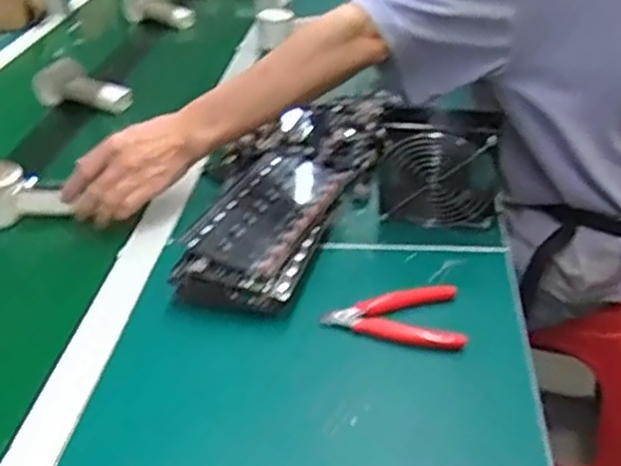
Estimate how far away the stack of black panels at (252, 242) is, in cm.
75.9
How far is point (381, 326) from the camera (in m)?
0.649
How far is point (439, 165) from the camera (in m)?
0.728
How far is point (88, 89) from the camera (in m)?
1.110
